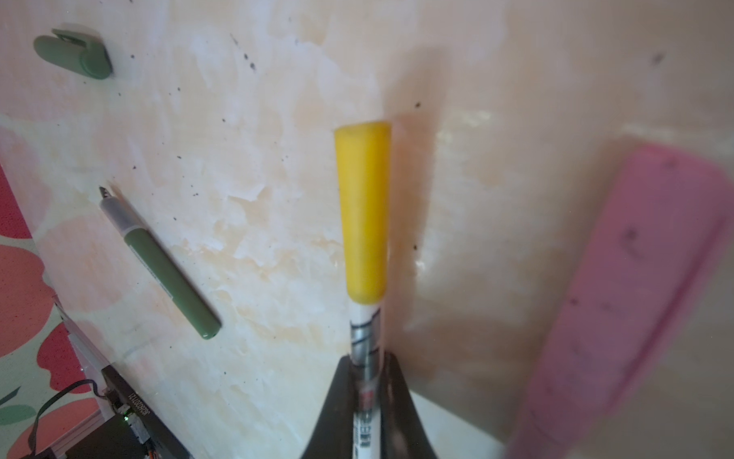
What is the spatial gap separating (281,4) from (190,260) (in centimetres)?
13.4

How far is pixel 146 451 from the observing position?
0.339 m

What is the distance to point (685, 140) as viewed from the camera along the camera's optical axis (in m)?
0.044

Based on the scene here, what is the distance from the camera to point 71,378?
0.549 m

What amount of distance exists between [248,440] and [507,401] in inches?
7.62

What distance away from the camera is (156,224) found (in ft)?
0.534

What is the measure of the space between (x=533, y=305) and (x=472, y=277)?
0.015 metres

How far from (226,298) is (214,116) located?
0.089 metres

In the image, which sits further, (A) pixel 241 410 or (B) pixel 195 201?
(A) pixel 241 410

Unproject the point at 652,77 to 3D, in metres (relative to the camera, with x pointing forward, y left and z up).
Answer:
(0.044, -0.048, 0.024)

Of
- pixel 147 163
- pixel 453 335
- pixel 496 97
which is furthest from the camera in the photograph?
pixel 147 163

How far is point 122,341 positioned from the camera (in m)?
0.305

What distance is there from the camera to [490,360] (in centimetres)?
7.8

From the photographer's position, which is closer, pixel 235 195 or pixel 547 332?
pixel 547 332

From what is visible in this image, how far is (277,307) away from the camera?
12.4 cm

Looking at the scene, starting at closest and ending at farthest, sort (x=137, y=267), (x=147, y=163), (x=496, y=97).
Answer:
(x=496, y=97), (x=147, y=163), (x=137, y=267)

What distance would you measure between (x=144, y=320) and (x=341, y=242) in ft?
0.802

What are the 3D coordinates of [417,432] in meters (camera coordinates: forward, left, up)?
(0.064, -0.011, -0.043)

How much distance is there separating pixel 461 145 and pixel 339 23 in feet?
0.141

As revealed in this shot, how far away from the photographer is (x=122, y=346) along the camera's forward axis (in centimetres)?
31.3

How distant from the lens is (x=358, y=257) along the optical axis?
2.56 inches

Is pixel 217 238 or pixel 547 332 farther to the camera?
pixel 217 238

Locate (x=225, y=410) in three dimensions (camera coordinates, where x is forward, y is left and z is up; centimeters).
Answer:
(20.3, 10.2, -12.2)
